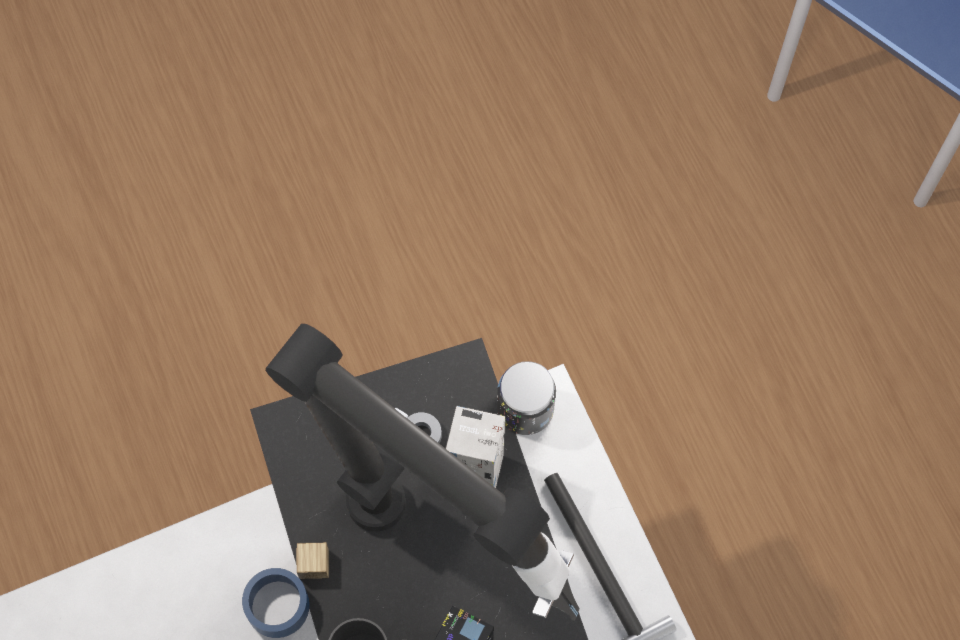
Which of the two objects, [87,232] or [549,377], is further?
[87,232]

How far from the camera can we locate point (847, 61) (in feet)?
12.459

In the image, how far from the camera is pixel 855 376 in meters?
3.538

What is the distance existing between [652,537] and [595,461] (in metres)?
0.707

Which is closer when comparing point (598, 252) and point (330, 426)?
point (330, 426)

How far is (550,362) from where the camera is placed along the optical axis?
3.549 metres

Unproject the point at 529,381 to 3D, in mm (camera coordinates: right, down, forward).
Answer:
(75, 93, 2691)

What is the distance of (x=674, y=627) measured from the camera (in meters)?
2.640

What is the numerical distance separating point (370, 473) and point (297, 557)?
22.2 cm

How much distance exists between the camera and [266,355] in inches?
139.96

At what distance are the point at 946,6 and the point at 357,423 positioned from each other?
1.642 meters

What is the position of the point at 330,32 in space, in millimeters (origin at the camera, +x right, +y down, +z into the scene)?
(-322, -620, 3824)

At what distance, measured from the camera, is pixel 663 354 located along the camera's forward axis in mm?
3555

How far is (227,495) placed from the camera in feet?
11.318

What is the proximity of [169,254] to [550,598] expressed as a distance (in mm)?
1534

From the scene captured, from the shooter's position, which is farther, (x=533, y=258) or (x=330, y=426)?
(x=533, y=258)

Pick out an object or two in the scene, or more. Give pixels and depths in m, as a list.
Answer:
- box [478,441]: 2.563 m
- cube [312,560]: 2.655 m

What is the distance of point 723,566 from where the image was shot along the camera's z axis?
339.8cm
